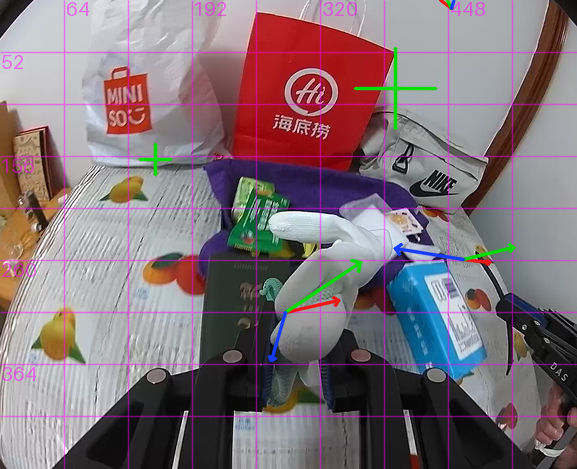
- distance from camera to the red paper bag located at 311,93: 0.357 metres
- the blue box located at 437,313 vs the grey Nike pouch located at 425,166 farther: the grey Nike pouch
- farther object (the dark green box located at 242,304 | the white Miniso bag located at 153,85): the white Miniso bag
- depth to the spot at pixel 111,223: 0.283 metres
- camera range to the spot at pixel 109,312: 0.207 metres
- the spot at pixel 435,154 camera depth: 0.431 metres
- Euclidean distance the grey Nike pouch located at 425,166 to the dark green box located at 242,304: 0.446 metres
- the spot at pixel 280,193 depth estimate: 0.399 metres
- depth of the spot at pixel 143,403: 0.049 metres
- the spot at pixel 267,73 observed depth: 0.331 metres
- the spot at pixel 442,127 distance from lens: 0.522 metres
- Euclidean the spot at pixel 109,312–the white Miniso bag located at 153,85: 0.282 metres
